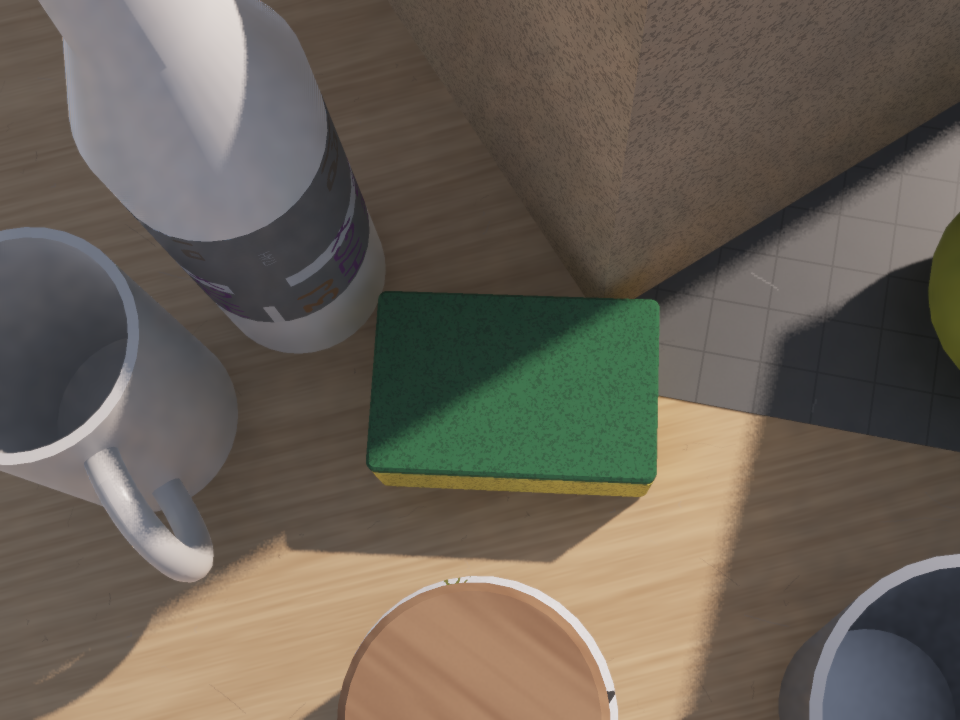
Give the depth of pixel (478, 95) relative to the camera. (in millimetres) Roughly is fine.

393 mm

Can you tell me which is farther away, the mug at (144, 413) or pixel (173, 499)?

pixel (173, 499)

camera to the sponge at (515, 393) longer than camera to pixel (400, 100)?

no

